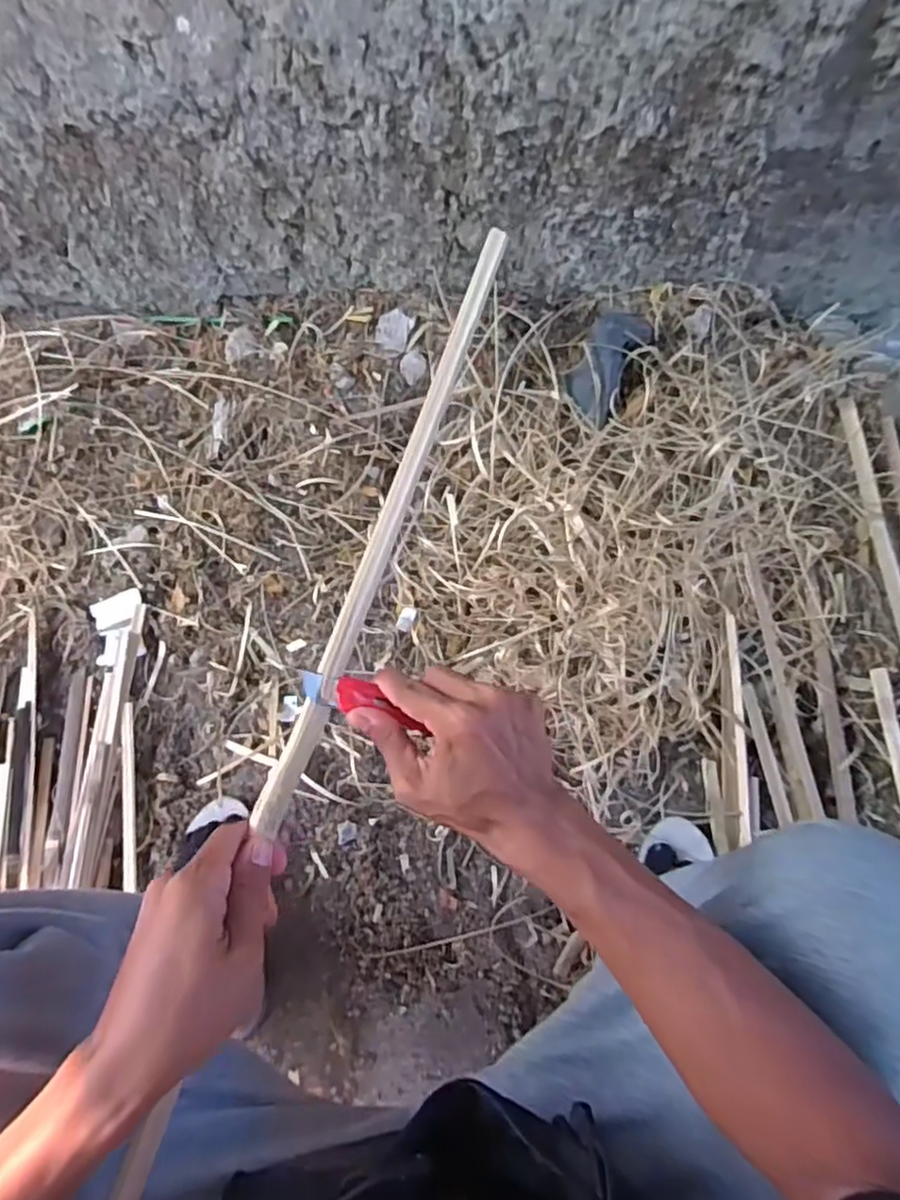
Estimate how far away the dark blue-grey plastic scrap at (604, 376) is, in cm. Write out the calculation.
Opposite edges: (639, 315), (582, 416)
True size ≈ 18.1 cm
Size in pixels = √((639 − 582)² + (416 − 315)²) = 116 px
Focal length ≈ 670 px
Depth = focal length × true size / size in pixels = 670 × 18.1 / 116 = 104.5 cm
